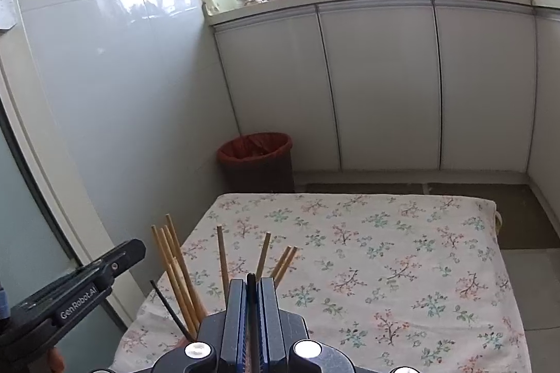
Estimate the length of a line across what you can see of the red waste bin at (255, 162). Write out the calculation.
True size ≈ 24.1 cm
Opposite edges: (218, 162), (291, 162)
Size in pixels = 291 − 218 = 73 px
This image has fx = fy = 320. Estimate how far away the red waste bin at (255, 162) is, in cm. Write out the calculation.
Distance from the camera = focal length × true size ÷ size in pixels = 320 × 24.1 ÷ 73 = 105.6 cm
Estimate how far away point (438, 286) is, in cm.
41.6
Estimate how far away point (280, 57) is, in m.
1.042
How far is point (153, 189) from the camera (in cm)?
82.2
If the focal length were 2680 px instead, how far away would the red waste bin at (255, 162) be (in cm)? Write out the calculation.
Distance from the camera = focal length × true size ÷ size in pixels = 2680 × 24.1 ÷ 73 = 884.8 cm
